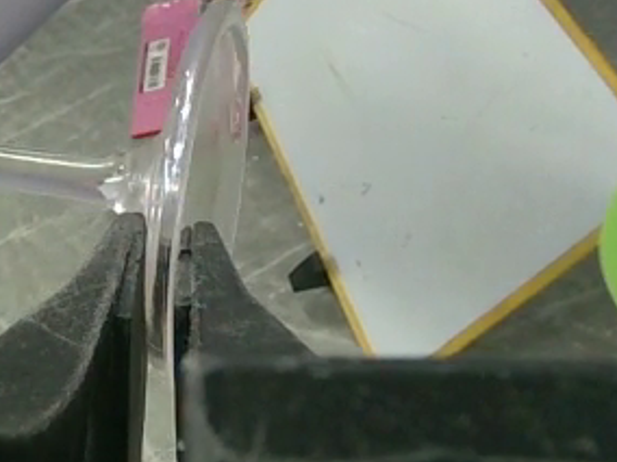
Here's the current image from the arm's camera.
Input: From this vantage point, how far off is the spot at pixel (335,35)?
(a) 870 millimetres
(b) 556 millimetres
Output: b
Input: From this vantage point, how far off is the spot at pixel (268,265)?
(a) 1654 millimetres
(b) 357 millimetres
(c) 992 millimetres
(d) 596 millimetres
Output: d
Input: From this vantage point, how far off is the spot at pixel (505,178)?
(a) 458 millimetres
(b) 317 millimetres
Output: a
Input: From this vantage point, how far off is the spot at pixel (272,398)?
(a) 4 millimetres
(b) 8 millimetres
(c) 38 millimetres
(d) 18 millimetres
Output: c
